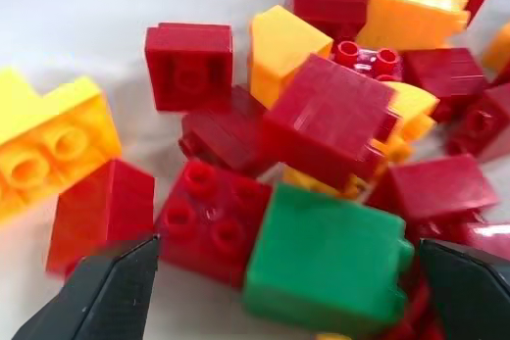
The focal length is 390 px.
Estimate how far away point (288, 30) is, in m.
0.15
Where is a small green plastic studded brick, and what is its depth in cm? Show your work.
Location: (331, 256)
Opposite edges: (255, 246), (396, 283)
Size in the image = √((396 − 255)² + (283 − 246)²) = 146 px
Actual size ≈ 4.0 cm
Depth = focal length × actual size ÷ size in the image = 390 × 4.0 ÷ 146 = 10.7 cm
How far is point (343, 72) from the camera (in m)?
0.12
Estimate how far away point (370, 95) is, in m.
0.11
